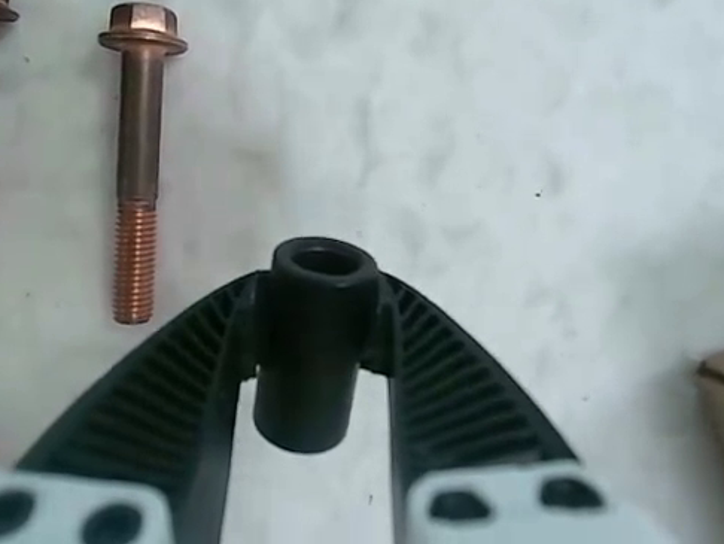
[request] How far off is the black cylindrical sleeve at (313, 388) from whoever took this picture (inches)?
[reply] Maybe 5in.
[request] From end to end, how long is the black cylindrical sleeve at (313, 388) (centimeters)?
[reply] Around 4cm long.
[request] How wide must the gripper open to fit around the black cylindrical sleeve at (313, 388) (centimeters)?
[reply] Around 2cm, I'd say.
